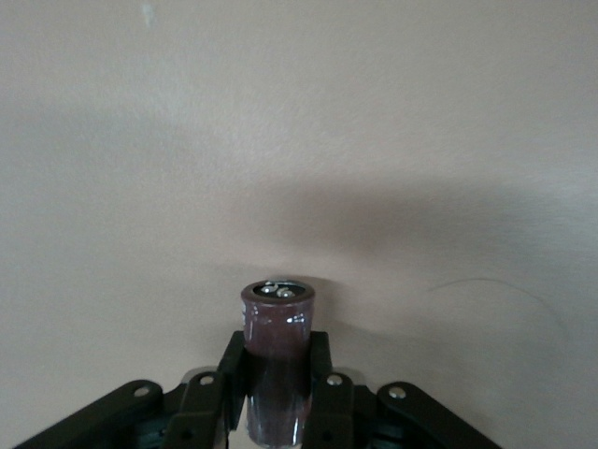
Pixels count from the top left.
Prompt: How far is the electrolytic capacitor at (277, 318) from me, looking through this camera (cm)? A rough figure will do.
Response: Roughly 13 cm.

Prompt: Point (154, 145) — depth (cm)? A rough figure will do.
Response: Somewhere near 17 cm.

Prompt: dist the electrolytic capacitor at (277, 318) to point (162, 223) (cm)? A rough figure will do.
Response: 8 cm or so.

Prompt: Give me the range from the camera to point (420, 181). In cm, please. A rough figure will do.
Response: Somewhere near 16 cm.

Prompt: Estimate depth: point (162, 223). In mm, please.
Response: Approximately 178 mm.

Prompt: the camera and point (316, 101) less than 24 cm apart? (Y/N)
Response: Y.

